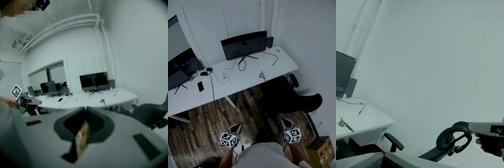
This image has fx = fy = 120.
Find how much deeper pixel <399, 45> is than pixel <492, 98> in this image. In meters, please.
by 0.29m
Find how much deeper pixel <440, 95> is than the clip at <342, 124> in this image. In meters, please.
by 0.64m
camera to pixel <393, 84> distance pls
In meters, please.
Estimated at 1.41m.
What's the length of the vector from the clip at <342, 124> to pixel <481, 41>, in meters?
About 1.47m apart.
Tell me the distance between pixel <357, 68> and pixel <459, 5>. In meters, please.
Somewhere around 1.41m.
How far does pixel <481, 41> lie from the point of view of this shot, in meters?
Somewhere near 1.25m.
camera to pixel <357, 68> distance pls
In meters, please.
The depth is 1.27m.
